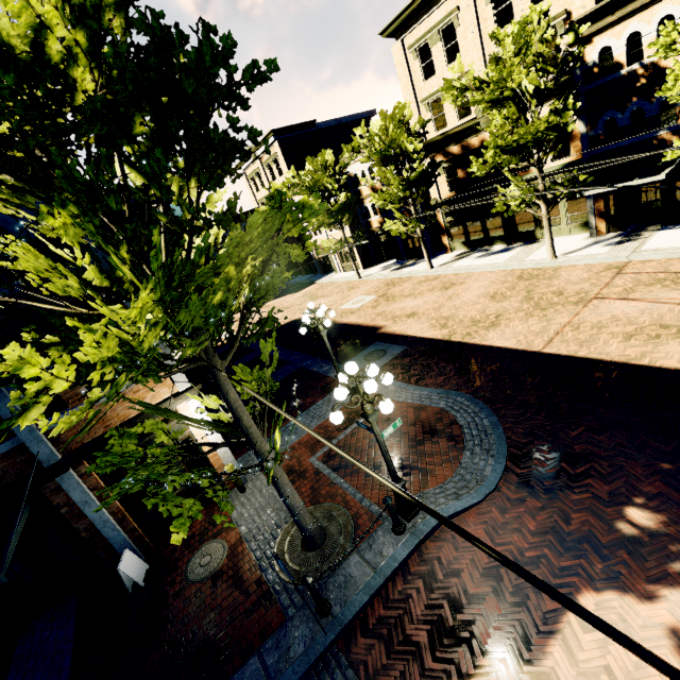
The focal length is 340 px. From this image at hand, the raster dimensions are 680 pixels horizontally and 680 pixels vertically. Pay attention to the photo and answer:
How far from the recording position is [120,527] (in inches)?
331

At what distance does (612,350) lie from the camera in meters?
9.73

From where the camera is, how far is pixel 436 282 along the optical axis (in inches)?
845

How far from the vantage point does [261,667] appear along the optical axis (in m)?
5.54

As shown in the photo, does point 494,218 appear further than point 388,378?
Yes

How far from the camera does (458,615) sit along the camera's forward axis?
533 cm

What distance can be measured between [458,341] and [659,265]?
8282 millimetres

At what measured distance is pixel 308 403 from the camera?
42.6 feet

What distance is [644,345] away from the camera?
9.42m

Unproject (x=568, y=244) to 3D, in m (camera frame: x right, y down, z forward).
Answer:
(12.44, -5.17, 18.47)

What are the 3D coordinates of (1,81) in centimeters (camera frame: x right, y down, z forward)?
(-284, -217, 286)

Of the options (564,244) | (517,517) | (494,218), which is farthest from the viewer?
(494,218)

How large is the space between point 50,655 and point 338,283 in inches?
1117

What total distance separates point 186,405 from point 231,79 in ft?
25.1

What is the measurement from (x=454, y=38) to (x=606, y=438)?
22.9m

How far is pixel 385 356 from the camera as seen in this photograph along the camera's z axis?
1449 cm

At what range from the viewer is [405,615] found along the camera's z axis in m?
5.59

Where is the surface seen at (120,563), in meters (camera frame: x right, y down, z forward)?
(-4.99, 5.09, 7.74)

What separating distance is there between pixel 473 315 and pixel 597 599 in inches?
454

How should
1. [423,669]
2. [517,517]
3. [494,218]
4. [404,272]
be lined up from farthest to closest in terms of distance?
1. [404,272]
2. [494,218]
3. [517,517]
4. [423,669]

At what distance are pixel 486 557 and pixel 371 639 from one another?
2.34 metres

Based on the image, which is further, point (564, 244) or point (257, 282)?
point (564, 244)

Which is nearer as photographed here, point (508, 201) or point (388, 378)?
point (388, 378)
